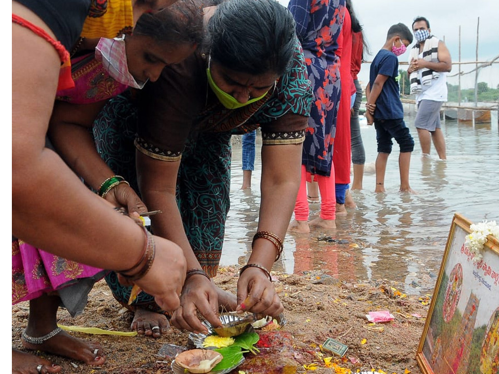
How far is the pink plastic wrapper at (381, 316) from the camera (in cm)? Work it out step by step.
Edge pixels: (366, 317), (393, 315)
Physical span ≈ 12.7 cm
Span in the image = √((393 - 366)² + (317 - 315)²) = 27 px
Focal length ≈ 560 px
Depth = focal length × physical span / span in the image = 560 × 12.7 / 27 = 263.4 cm
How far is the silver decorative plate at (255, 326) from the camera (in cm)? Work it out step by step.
Edge pixels: (188, 338), (284, 314)
Physical span ≈ 37.3 cm
Span in the image = √((284 - 188)² + (338 - 314)²) = 99 px
Depth = focal length × physical span / span in the image = 560 × 37.3 / 99 = 211.0 cm
